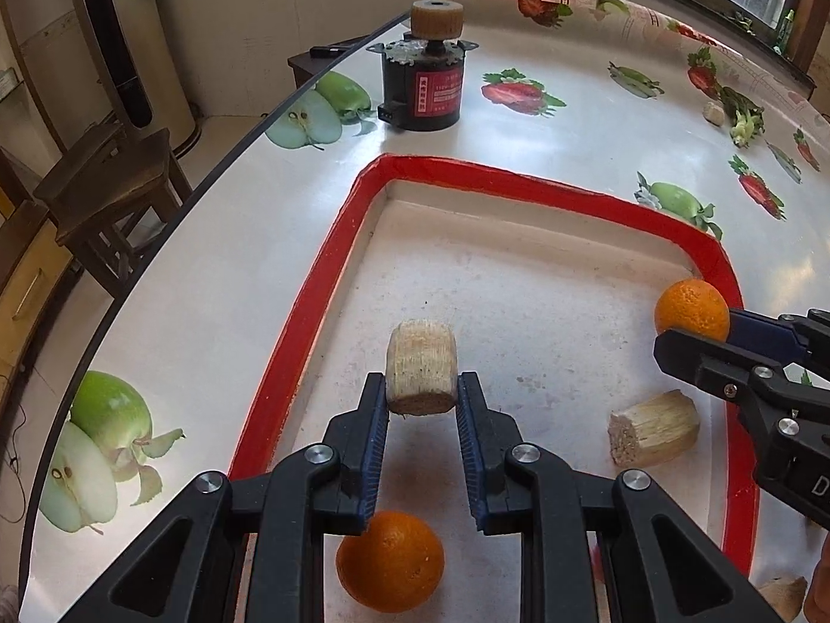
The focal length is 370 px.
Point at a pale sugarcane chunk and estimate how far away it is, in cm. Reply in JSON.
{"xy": [421, 366], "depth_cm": 11.1}
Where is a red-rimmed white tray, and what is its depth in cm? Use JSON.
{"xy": [344, 250], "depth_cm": 16.0}
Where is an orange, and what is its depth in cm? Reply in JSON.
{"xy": [390, 561], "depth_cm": 8.5}
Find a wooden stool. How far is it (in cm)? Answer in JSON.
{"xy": [110, 190], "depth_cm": 66.0}
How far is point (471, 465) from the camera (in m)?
0.081
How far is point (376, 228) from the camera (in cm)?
19.1
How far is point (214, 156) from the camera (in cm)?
144.3
